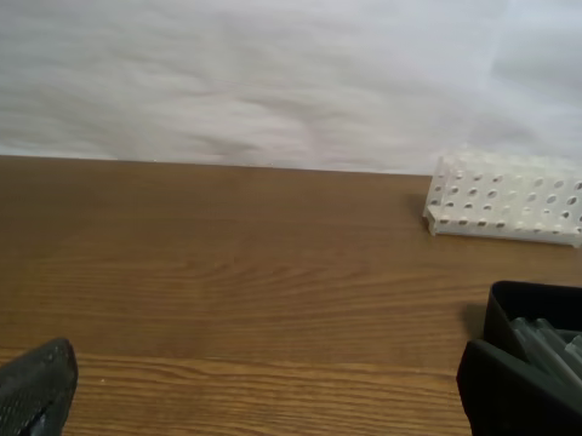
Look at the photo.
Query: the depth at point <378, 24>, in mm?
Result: 532 mm
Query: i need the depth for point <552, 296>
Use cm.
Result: 34.4 cm
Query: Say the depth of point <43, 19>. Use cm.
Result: 51.3 cm
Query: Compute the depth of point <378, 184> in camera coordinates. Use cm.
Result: 60.0 cm
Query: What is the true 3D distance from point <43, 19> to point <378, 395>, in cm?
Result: 61.1 cm
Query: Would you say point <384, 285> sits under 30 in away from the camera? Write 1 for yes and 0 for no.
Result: 1
